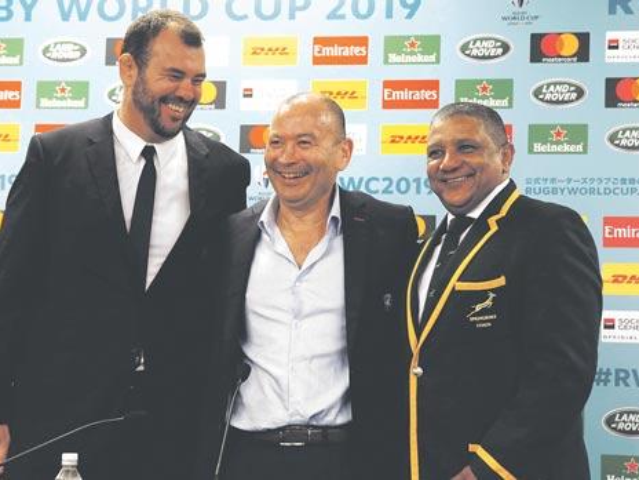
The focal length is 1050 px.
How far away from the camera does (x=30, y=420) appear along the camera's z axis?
124 inches

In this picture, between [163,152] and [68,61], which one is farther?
[68,61]

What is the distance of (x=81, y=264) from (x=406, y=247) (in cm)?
100

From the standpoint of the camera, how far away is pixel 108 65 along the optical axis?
5546 mm

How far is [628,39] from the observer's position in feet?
16.8

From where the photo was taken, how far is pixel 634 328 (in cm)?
500

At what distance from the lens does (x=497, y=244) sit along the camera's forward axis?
2.90 metres

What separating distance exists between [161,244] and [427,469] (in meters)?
1.07

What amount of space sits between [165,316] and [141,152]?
53 cm

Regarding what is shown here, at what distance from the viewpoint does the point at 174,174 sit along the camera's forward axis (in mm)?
3373

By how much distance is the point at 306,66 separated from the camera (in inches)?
212

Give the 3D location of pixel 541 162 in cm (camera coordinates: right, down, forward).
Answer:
(109, -38, 514)

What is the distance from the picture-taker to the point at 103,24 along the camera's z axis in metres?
5.57

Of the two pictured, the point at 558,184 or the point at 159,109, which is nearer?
the point at 159,109

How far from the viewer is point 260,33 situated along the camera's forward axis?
5.43 metres

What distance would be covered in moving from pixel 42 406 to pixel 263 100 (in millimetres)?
2610

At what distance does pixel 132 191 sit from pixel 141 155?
0.13 m

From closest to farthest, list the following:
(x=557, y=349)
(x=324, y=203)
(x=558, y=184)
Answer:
(x=557, y=349)
(x=324, y=203)
(x=558, y=184)

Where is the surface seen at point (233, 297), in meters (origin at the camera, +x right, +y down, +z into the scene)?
(-0.26, 0.17, 3.11)

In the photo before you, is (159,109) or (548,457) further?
(159,109)

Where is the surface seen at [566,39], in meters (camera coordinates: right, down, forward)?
(1.22, -0.99, 5.16)

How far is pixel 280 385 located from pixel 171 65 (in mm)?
1102

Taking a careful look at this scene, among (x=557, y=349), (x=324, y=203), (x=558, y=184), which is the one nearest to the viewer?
(x=557, y=349)
